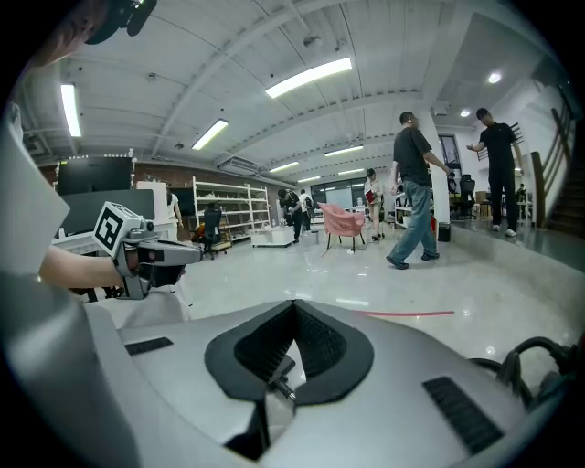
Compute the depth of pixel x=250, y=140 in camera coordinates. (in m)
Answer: 3.208 m
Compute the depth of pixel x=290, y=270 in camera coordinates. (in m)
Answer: 1.731 m
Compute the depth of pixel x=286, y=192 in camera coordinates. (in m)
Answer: 3.155 m
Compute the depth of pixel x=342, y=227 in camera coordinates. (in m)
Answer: 2.204 m
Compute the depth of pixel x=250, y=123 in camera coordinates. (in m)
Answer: 2.608 m
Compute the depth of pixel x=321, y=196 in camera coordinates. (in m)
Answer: 5.408 m
